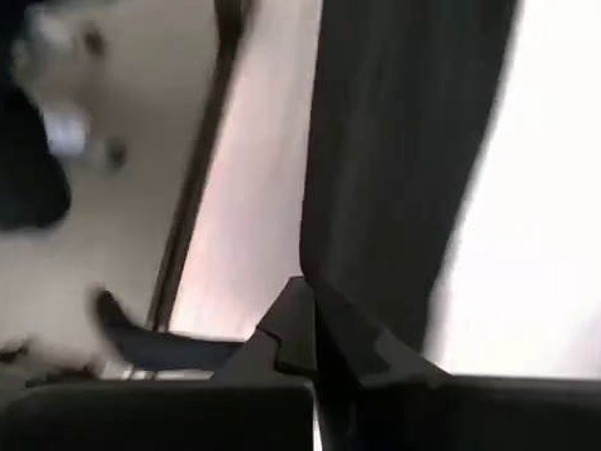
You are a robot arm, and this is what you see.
I'm trying to figure out if the surface at x=139, y=283 or the surface at x=490, y=25 is closer to the camera. Which?
The surface at x=490, y=25.
What's the camera's distance to the surface at x=493, y=191?
38.9 cm.
How distant is the surface at x=493, y=191 from the surface at x=490, y=25?
16.4 cm.
How far away from the viewer does the surface at x=259, y=206 sit?
36.5 cm.
At what distance from the camera does the surface at x=321, y=54 appear?
38.9 cm.
